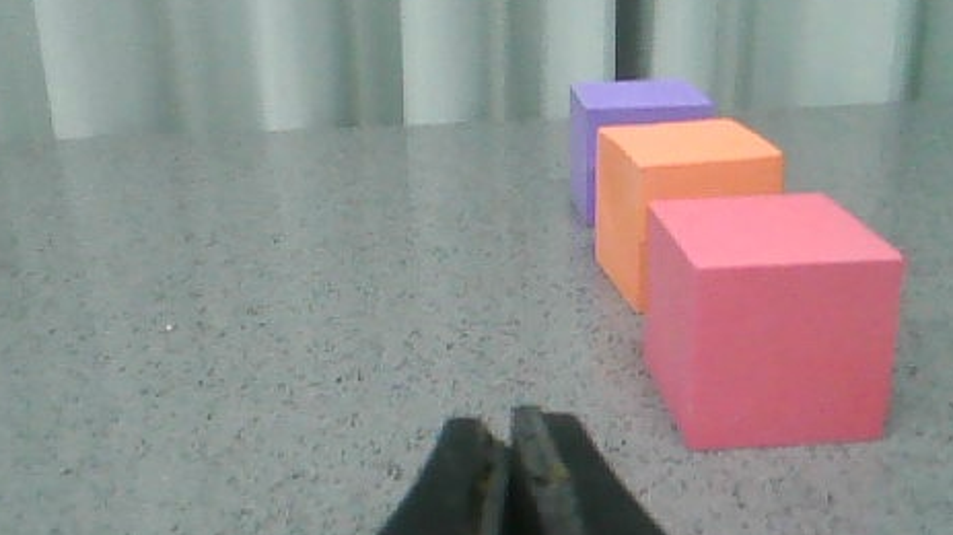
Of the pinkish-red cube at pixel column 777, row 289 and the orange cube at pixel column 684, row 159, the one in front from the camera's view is the pinkish-red cube.
